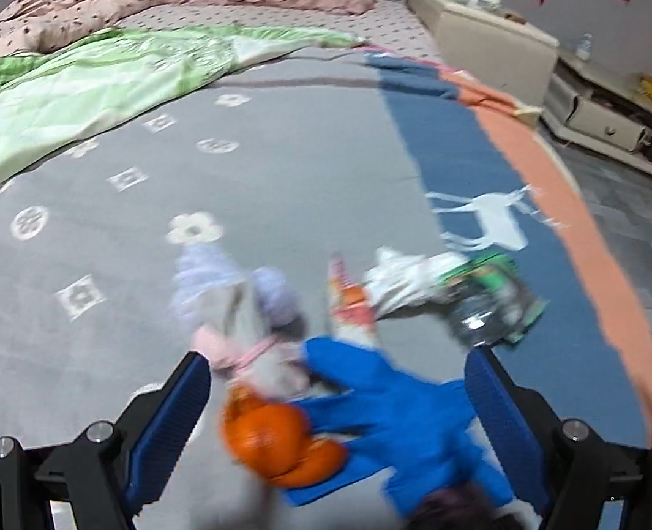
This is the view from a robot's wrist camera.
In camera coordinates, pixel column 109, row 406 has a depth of 198 mm.
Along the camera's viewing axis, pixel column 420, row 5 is 1258 mm out.
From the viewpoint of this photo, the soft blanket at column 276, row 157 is 400 mm away.
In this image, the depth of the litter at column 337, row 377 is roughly 197 mm.
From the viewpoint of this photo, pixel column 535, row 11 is 1708 mm away.
